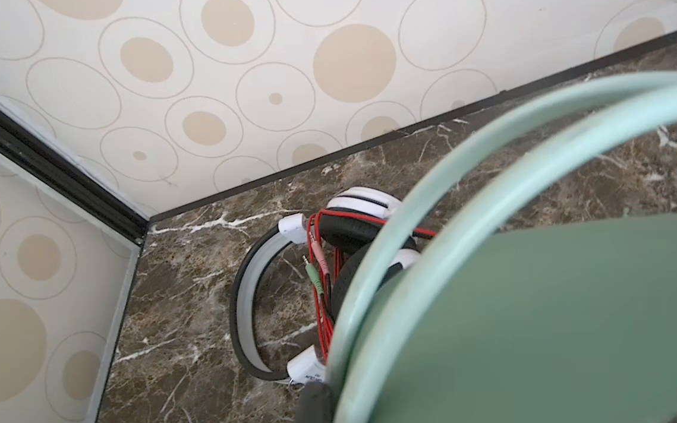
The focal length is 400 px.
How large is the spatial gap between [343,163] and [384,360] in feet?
1.568

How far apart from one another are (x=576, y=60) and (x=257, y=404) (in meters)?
0.536

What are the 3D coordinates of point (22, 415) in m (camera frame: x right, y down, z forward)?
(-0.361, 0.216, 0.476)

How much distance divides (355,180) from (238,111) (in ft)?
0.590

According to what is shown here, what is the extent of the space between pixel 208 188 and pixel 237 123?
14.1 cm

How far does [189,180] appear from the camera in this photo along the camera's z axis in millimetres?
622

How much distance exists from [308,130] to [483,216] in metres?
0.508

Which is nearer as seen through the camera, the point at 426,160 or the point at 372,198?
the point at 372,198

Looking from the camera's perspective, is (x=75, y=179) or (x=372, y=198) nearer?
(x=372, y=198)

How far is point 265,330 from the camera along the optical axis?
1.514ft

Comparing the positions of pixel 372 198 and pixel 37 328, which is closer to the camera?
pixel 372 198

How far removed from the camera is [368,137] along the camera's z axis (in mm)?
575

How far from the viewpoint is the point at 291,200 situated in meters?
0.546

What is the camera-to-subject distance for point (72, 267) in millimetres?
572

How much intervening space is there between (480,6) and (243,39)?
27.4 centimetres

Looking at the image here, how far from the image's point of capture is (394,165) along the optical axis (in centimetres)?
50.7

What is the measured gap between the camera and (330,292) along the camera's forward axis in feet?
1.225

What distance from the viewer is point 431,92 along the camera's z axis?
0.525m

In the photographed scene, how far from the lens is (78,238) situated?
23.33 inches

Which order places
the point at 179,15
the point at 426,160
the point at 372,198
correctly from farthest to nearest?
the point at 426,160 → the point at 179,15 → the point at 372,198

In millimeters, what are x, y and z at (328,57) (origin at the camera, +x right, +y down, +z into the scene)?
(-12, -178, 477)

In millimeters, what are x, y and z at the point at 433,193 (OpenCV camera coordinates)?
(22, -4, 93)

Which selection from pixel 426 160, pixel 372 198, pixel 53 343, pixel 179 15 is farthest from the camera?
pixel 53 343
